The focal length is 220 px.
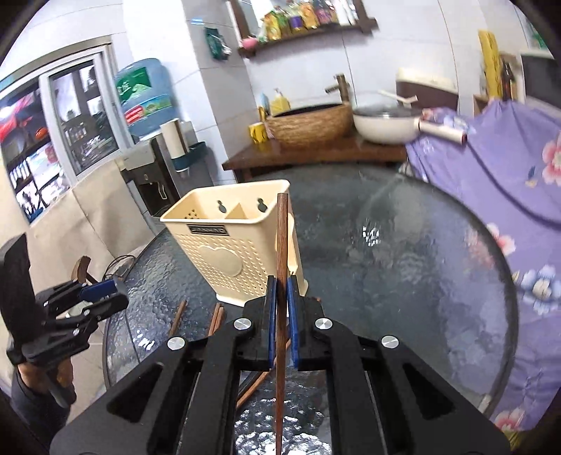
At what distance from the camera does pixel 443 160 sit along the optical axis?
53.4 centimetres

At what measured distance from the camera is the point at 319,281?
299mm

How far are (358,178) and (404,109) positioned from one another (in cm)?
39.6

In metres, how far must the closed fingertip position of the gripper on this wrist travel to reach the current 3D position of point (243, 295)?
0.164

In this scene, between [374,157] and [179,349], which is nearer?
[179,349]

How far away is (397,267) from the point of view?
27.9cm

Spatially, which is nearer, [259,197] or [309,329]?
[309,329]

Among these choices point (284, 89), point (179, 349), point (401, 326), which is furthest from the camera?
point (284, 89)

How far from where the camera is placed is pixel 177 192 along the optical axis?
3.089ft

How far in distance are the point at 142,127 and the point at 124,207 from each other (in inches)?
17.74

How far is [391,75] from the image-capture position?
79.0 centimetres

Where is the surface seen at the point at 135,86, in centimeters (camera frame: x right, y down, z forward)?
(-66.2, -64.0, 66.2)

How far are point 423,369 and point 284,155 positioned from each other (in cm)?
84.9

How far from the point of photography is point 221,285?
28.3cm

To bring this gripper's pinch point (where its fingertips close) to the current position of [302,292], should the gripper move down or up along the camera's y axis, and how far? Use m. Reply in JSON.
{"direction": "down", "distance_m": 0.053}

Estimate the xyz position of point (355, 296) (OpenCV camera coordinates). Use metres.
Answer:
(0.099, 0.093, 0.262)

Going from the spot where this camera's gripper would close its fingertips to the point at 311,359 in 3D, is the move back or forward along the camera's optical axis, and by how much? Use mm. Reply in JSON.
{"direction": "back", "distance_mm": 64}

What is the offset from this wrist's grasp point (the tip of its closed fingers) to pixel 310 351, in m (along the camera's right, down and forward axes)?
(0.010, 0.009, -0.061)

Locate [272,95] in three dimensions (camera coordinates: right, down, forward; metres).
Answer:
(-0.045, -0.775, 1.109)

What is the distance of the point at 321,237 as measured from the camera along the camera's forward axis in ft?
1.237

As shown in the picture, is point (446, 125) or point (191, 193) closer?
point (191, 193)

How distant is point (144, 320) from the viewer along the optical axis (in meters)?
0.301

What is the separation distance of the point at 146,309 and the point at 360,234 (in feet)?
1.355

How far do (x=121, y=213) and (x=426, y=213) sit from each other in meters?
1.303

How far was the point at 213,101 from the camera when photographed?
2.876 feet

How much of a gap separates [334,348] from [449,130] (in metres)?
0.737

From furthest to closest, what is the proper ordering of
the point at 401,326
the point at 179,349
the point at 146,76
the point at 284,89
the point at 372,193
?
the point at 284,89, the point at 146,76, the point at 372,193, the point at 401,326, the point at 179,349
